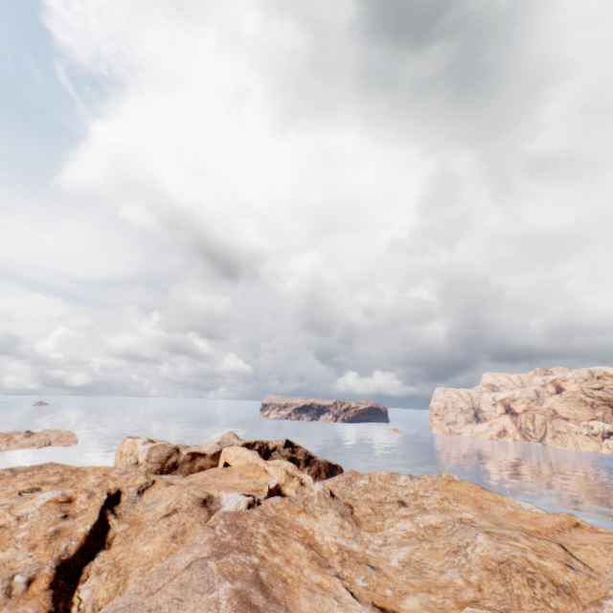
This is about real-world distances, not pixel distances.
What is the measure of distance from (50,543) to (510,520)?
40079 millimetres

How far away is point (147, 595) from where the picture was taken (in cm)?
1841

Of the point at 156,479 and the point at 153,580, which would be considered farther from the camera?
the point at 156,479

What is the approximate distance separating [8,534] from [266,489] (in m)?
24.8

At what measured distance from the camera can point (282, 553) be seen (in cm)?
2175

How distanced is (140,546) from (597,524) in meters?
79.8

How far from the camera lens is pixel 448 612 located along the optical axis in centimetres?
1727

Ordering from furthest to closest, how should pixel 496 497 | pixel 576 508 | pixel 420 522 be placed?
pixel 576 508, pixel 496 497, pixel 420 522

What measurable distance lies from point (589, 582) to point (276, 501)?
24170 mm

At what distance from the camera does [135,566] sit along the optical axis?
22844 mm

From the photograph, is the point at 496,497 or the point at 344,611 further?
the point at 496,497

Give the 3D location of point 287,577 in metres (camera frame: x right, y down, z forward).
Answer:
(-1.15, 16.69, 18.91)

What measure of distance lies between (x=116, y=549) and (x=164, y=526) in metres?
3.78

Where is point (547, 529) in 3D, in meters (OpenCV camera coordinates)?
(22.72, 21.00, 28.91)

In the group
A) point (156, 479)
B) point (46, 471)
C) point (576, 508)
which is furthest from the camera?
point (576, 508)

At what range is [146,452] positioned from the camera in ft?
187

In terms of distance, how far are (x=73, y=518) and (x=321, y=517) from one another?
22.3 m

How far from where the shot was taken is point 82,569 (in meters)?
22.7

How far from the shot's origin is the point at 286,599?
16.9 metres

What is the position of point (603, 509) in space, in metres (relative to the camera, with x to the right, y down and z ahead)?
(65.25, 44.45, 67.25)

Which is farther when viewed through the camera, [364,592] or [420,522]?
[420,522]

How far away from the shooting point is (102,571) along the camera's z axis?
22672 millimetres

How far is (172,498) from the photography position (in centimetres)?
3219
